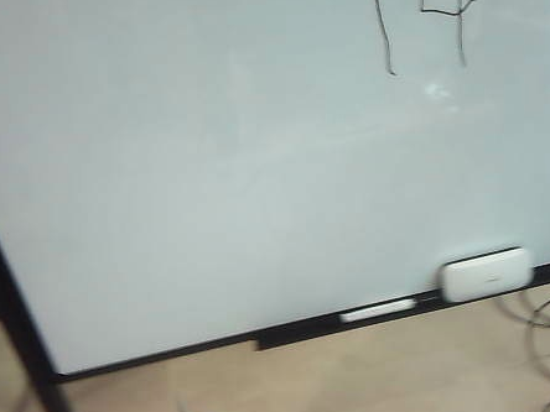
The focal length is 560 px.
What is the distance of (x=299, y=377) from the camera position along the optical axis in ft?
5.651

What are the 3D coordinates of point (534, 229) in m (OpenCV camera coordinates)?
(0.387, 0.035, 0.839)

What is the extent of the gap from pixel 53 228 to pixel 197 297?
0.219m

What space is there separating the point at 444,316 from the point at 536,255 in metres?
1.037

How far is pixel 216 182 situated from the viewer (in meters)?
0.748

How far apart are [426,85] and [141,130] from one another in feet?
1.204

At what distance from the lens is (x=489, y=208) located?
816mm

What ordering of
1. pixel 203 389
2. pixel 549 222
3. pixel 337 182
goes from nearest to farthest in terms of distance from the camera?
1. pixel 337 182
2. pixel 549 222
3. pixel 203 389

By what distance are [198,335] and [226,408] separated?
3.024ft

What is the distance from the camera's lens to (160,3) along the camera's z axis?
651mm

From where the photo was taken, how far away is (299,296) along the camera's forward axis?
0.839m

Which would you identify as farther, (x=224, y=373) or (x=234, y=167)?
(x=224, y=373)

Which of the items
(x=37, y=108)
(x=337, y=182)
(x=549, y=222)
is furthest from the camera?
(x=549, y=222)

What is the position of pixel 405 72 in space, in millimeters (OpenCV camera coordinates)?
(165, -169, 718)

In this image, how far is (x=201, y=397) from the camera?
5.669 feet

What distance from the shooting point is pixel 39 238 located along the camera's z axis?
75.0 centimetres

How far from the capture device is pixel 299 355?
71.29 inches

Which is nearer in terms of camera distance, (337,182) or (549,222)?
(337,182)

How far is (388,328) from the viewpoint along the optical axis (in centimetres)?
184.3

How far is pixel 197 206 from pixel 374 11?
332mm

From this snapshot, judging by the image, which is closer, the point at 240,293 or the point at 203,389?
the point at 240,293

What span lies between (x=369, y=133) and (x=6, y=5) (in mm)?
454

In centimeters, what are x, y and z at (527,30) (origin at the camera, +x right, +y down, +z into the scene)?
(31.6, -22.0, 71.4)
